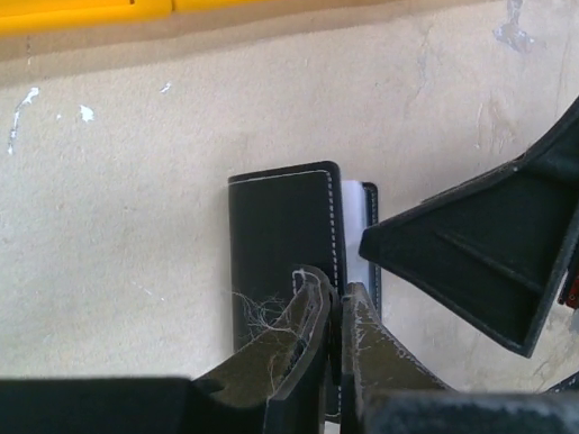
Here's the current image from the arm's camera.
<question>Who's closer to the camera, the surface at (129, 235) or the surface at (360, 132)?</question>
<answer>Should be the surface at (129, 235).</answer>
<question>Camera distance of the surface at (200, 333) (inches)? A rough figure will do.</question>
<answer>The surface at (200, 333) sits about 10 inches away.</answer>
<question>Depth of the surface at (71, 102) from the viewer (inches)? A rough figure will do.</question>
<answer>Roughly 9 inches.</answer>
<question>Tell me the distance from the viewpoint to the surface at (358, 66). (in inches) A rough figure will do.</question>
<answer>Its depth is about 11 inches.</answer>
